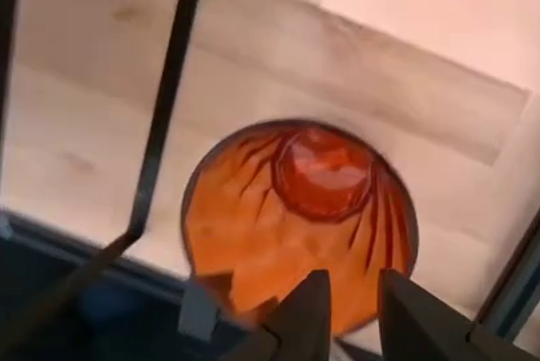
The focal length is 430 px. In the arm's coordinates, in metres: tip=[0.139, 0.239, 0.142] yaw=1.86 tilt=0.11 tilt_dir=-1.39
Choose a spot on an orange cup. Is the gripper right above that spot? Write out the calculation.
Orange cup: pixel (299, 223)
Where the gripper would land: (364, 153)
Gap right in the picture ≈ -0.036 m
Gap up in the picture ≈ -0.040 m
Picture right, in the arm's axes = (cos(yaw), sin(yaw)) = (cos(1.86), sin(1.86)) = (-0.285, 0.958)
Picture up, in the arm's axes = (-sin(yaw), cos(yaw)) = (-0.958, -0.285)
Move = gap right · picture right + gap up · picture up = -0.036 · (-0.285, 0.958) + (-0.040) · (-0.958, -0.285) = (0.049, -0.023) m
New position = tip + move = (0.139, 0.239) + (0.049, -0.023) = (0.188, 0.216) m
Distance to move = √(0.049² + (-0.023)²) = 0.054 m
Lined up (within 0.02 m)? 0.054 ≥ 0.02, so no
